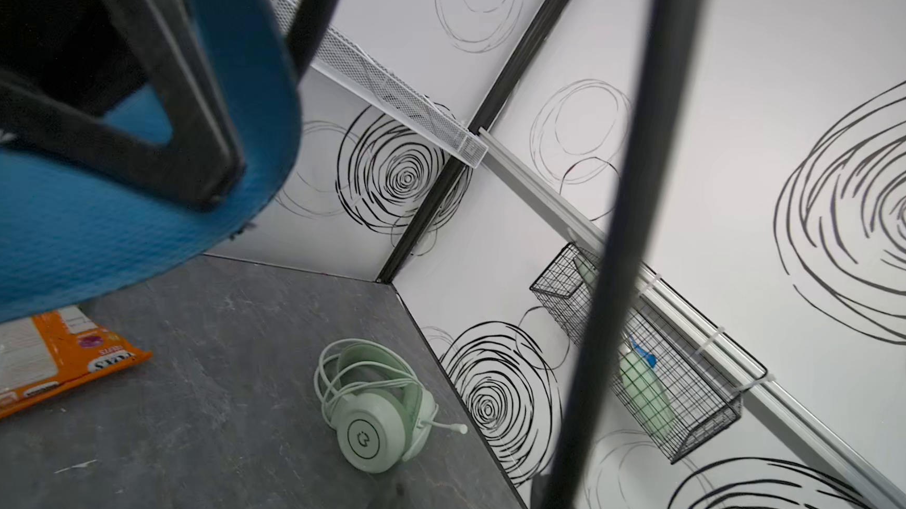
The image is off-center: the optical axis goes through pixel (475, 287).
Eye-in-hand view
Q1. Measured from the camera, what are the coordinates of the mint-green headphones along x right, y down, z forward? Please use inches.
A1. (-4.6, 5.7, 18.2)

